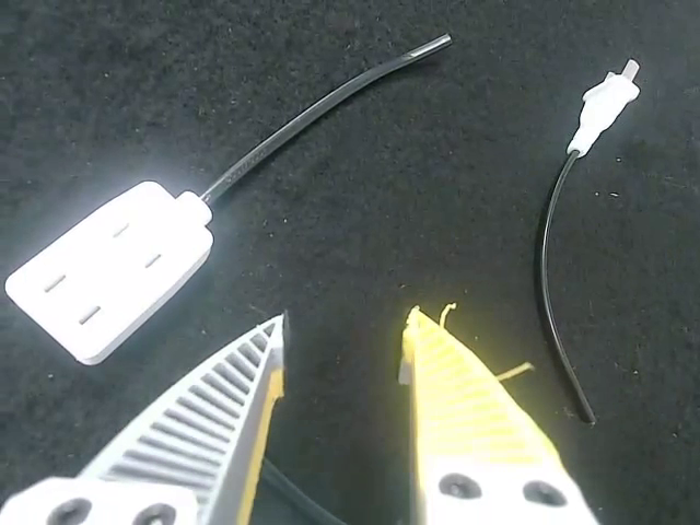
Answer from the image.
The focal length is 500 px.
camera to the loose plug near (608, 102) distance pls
23.5 cm.

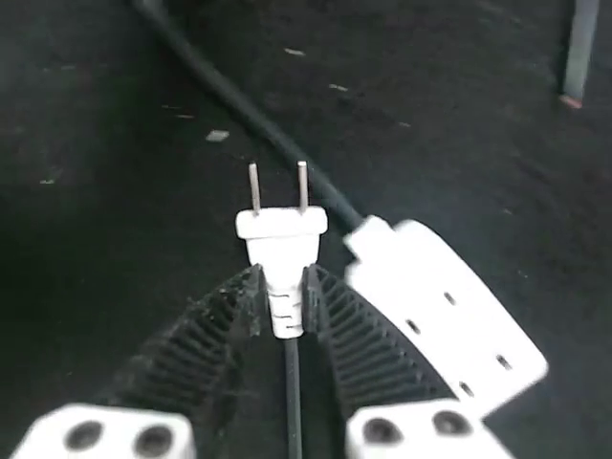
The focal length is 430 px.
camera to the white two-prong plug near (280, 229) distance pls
11.6 cm.

